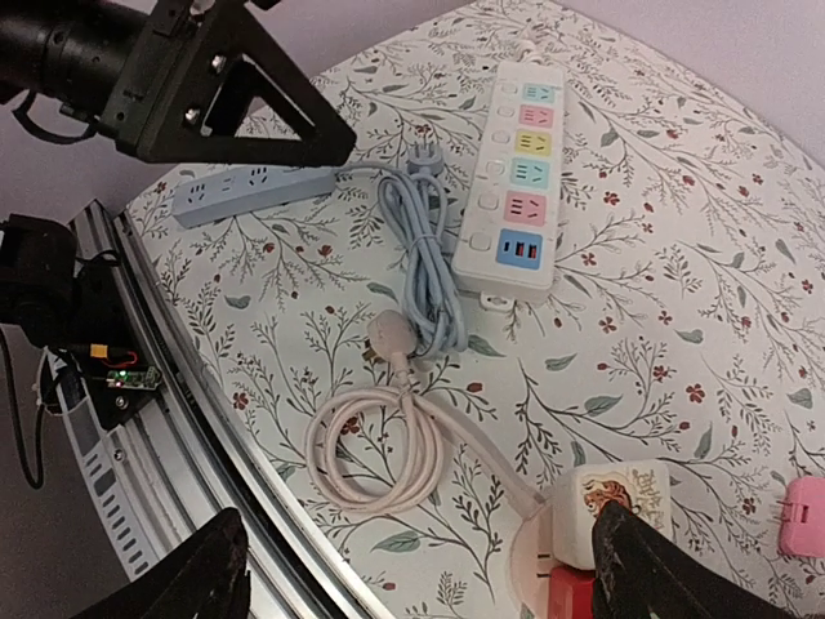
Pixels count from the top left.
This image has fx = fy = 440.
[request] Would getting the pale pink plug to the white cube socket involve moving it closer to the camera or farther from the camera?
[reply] closer
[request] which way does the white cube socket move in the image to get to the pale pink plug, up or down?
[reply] up
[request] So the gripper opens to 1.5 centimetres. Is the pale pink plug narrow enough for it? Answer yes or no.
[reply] No.
